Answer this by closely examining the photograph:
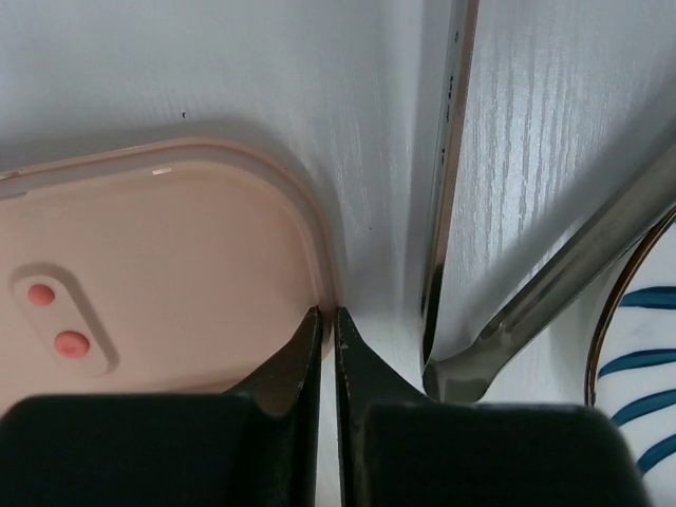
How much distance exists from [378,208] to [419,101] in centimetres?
3.4

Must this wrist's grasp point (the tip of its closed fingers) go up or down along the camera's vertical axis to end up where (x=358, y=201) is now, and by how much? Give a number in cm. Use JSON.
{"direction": "up", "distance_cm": 3.8}

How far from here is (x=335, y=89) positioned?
0.117 m

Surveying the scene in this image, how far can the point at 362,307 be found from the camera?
150 mm

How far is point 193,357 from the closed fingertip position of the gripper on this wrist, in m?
0.056

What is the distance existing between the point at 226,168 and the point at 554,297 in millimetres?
107

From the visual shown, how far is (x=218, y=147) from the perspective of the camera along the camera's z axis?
5.08 inches

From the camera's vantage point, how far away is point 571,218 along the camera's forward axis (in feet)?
0.409

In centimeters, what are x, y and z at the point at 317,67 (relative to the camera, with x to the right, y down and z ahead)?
(-0.6, -5.3, 11.5)

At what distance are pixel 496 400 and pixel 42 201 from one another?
0.177 meters

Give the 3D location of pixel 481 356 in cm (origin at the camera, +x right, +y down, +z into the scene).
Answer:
(5.0, 3.4, 14.3)

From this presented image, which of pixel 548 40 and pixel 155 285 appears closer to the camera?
pixel 548 40

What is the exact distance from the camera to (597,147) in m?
0.115

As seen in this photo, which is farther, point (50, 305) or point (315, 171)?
point (50, 305)

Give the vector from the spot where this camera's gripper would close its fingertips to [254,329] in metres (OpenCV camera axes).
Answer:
(-0.027, 0.006, 0.003)

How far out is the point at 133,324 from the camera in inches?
6.01

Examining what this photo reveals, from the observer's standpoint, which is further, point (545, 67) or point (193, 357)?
point (193, 357)

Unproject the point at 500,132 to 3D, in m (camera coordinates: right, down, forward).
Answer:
(0.046, -0.035, 0.116)

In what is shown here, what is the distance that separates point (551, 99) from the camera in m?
0.111

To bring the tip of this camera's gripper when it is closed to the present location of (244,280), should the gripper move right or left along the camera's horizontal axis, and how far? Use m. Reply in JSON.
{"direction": "left", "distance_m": 0.029}

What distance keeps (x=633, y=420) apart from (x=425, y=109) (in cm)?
13.2

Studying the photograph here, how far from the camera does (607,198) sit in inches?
4.73

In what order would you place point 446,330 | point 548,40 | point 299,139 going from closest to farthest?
point 548,40, point 299,139, point 446,330

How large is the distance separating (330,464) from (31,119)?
0.465 ft

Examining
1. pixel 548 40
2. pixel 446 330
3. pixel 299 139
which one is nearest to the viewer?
pixel 548 40

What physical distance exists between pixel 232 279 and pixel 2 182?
3.29 inches

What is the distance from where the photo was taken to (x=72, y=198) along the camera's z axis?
0.439 ft
